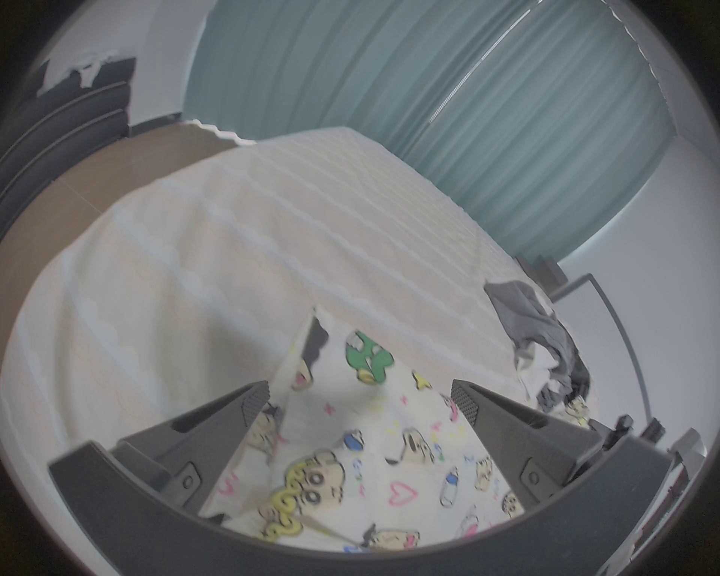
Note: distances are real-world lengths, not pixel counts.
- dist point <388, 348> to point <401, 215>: 30 centimeters
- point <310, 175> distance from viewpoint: 31 centimeters
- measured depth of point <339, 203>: 29 centimeters
